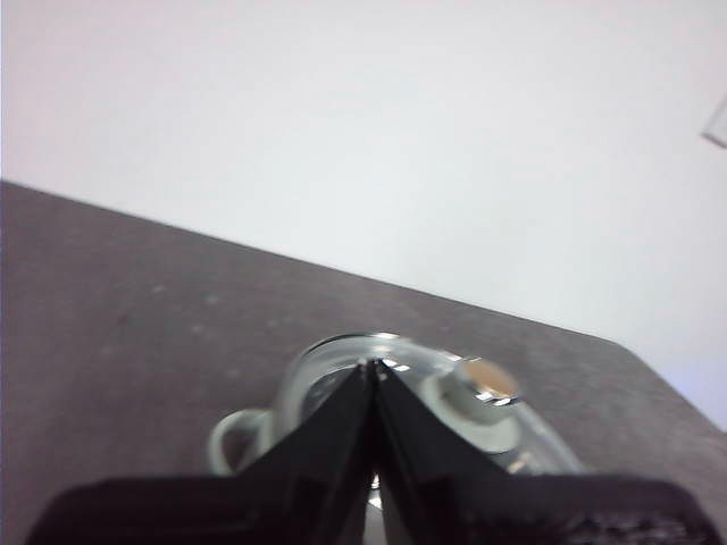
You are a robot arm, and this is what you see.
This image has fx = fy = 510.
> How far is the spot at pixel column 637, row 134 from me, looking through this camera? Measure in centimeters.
94.0
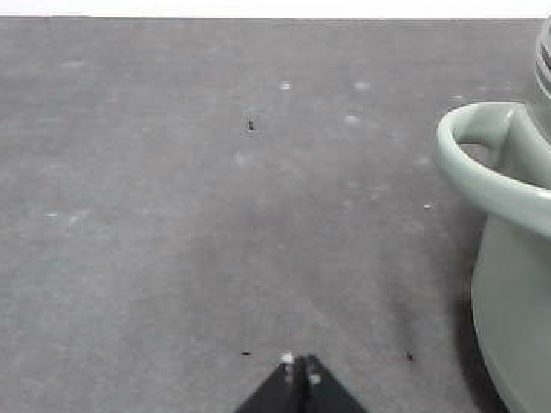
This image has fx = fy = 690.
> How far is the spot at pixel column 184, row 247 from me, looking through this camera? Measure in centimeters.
37.8
